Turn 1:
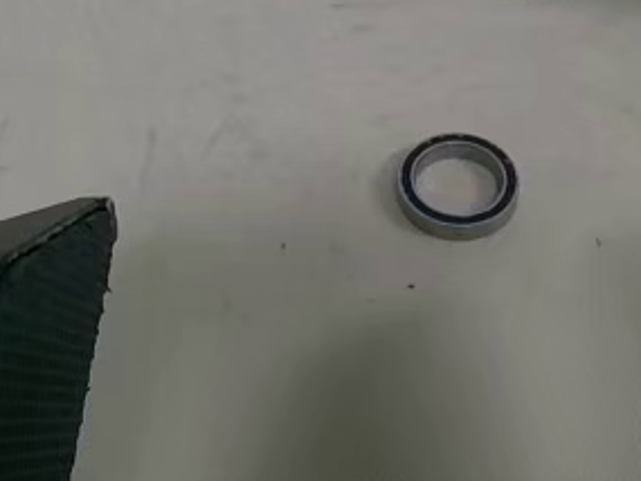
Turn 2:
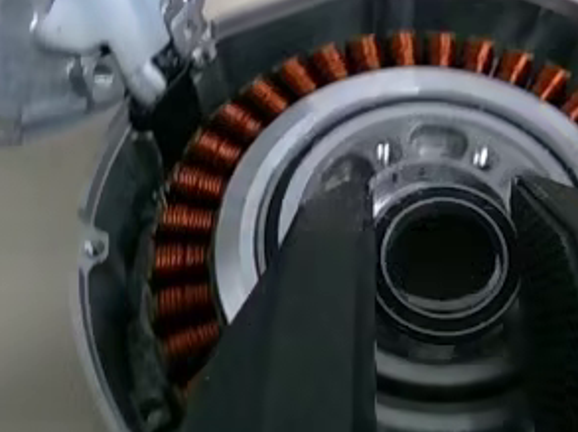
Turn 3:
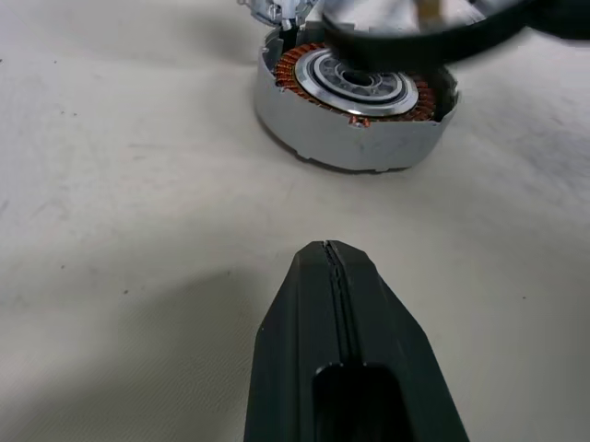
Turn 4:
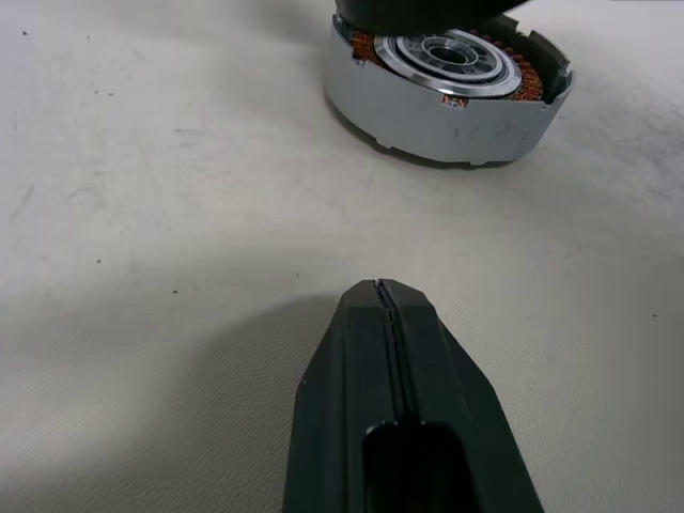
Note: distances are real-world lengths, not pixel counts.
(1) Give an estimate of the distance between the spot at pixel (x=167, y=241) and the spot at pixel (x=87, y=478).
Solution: 58 millimeters
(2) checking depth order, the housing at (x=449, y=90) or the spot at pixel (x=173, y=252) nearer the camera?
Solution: the spot at pixel (x=173, y=252)
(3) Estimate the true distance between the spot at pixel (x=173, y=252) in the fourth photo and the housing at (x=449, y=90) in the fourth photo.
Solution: 104 millimeters
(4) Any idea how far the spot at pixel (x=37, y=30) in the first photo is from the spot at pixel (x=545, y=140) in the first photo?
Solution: 101 millimeters
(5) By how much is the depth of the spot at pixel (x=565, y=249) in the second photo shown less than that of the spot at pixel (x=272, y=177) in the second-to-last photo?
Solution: 72 millimeters
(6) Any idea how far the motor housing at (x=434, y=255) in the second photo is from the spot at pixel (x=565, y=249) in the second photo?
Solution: 26 millimeters
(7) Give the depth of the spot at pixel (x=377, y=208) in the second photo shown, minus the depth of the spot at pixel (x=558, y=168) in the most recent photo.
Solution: -61 millimeters
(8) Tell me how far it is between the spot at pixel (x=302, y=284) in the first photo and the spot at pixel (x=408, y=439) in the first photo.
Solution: 29 millimeters
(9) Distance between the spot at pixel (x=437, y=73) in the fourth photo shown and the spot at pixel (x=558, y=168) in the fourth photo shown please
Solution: 63 millimeters
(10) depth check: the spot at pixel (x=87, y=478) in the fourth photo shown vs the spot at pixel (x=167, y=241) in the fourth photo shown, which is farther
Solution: the spot at pixel (x=167, y=241) in the fourth photo shown
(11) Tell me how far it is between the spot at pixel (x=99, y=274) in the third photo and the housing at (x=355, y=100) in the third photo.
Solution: 119 millimeters
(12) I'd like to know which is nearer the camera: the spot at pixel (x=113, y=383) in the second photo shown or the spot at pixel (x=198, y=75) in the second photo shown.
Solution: the spot at pixel (x=113, y=383) in the second photo shown
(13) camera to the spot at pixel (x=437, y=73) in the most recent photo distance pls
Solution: 147 millimeters
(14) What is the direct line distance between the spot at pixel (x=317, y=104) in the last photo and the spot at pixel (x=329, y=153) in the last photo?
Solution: 32 millimeters
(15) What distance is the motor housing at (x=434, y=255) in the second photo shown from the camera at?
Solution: 103 millimeters
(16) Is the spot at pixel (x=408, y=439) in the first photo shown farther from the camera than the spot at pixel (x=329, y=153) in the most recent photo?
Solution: no
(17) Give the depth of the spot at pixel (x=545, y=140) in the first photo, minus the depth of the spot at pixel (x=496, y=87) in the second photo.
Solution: 35 millimeters
